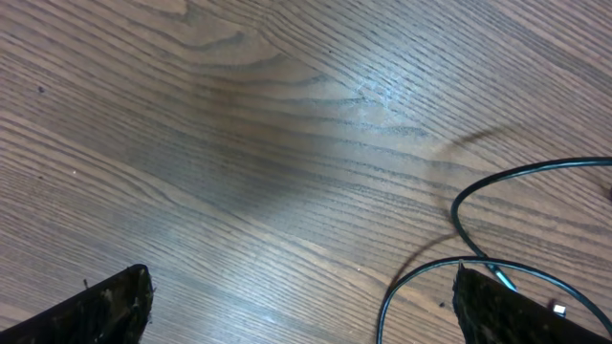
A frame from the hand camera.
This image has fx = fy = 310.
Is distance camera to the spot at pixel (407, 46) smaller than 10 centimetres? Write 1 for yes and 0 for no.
0
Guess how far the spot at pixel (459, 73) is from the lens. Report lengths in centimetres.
About 21.7 centimetres.
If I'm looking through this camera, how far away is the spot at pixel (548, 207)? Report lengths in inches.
About 9.8 inches.
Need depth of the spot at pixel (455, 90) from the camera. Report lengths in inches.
Roughly 8.7 inches from the viewpoint.
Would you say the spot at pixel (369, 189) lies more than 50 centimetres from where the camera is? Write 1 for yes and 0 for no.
0
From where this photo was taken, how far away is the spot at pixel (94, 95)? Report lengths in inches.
The depth is 8.5 inches.
